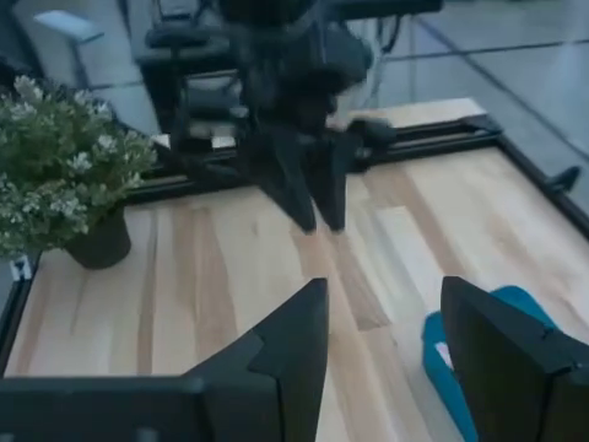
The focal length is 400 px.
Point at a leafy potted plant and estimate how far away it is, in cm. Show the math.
Location: (50, 163)
Endpoints: (46, 249), (59, 88)
Span in the image = sqrt((59 - 46)**2 + (249 - 88)**2) = 162 px
Physical span ~ 16.5 cm
Distance from the camera = focal length * physical span / span in the image = 400 * 16.5 / 162 = 40.7 cm
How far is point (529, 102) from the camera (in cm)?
276.9
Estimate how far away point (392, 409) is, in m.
0.391
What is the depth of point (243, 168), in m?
0.299
